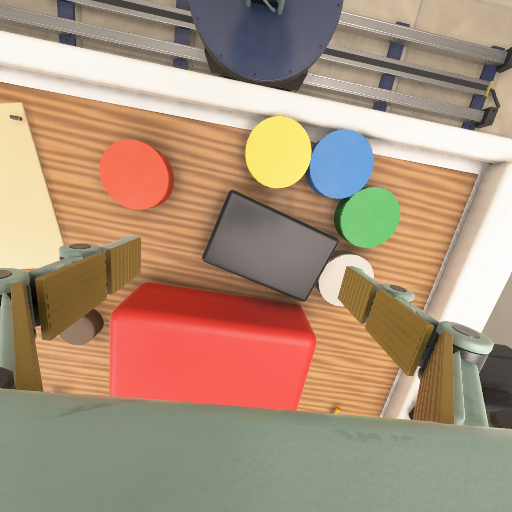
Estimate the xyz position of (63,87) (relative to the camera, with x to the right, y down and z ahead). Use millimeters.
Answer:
(-311, -272, 368)

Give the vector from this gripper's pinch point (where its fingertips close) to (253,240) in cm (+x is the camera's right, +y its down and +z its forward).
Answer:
(0.5, -3.9, 20.6)

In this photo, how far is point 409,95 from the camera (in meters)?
0.997

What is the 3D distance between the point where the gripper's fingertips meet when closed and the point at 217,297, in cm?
25.8

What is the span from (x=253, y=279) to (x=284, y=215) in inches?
5.13

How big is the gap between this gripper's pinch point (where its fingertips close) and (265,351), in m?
0.226

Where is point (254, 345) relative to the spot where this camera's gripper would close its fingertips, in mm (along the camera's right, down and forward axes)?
(7, 133, 168)

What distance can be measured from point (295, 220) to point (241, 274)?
138 millimetres

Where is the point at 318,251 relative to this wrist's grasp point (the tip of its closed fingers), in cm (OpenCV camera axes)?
(12.4, -2.0, 21.7)

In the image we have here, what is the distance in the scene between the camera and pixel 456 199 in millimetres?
447

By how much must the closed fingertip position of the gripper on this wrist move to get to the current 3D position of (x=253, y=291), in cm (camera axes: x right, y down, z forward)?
(0.4, 6.3, 28.3)

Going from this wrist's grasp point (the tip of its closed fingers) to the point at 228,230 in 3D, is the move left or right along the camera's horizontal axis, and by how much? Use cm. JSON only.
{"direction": "left", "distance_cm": 3.9}

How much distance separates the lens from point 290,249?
41.3 cm

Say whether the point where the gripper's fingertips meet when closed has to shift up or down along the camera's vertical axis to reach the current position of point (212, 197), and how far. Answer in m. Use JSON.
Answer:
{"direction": "up", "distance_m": 0.121}

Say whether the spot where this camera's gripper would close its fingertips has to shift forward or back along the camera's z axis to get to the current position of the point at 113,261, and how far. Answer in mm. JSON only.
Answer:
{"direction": "back", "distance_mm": 49}

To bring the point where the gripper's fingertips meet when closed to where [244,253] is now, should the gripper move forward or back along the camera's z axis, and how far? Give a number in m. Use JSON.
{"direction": "forward", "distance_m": 0.212}

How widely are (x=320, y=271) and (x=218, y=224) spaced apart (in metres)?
0.207

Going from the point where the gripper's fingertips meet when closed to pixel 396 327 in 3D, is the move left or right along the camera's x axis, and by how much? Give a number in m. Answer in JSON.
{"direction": "right", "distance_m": 0.092}

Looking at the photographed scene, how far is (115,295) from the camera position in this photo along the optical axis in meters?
0.471

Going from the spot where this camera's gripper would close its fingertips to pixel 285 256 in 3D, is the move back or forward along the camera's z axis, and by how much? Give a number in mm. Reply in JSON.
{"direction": "forward", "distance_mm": 217}
